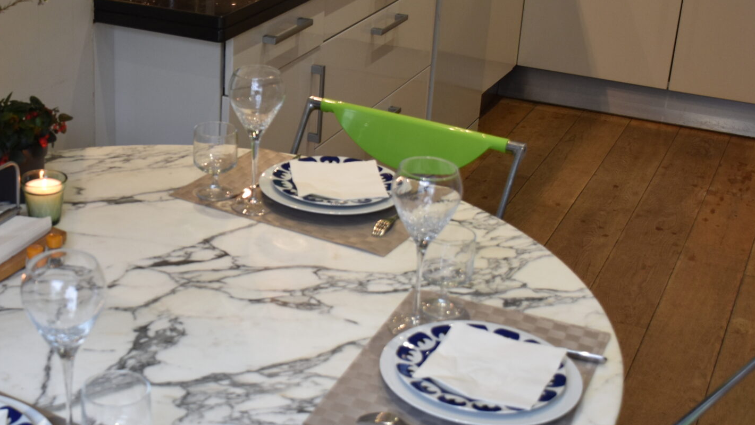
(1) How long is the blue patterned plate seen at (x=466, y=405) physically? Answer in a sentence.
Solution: The true length of the blue patterned plate seen at (x=466, y=405), not its pixel size, is 0.24 metres.
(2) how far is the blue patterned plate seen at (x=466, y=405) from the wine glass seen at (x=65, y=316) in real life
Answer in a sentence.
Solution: A straight line from the wine glass seen at (x=65, y=316) to the blue patterned plate seen at (x=466, y=405) would be 0.49 metres long.
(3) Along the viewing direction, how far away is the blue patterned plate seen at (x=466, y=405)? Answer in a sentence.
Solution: From the lens, the blue patterned plate seen at (x=466, y=405) is about 1.96 metres away.
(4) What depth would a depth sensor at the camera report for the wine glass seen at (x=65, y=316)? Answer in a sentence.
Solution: The depth at the wine glass seen at (x=65, y=316) is 1.88 metres.
